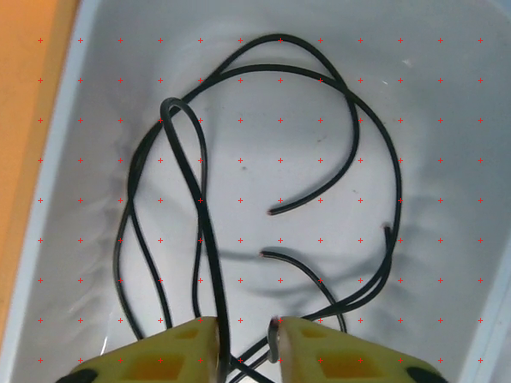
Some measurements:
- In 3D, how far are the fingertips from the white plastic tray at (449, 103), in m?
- 0.133 metres.
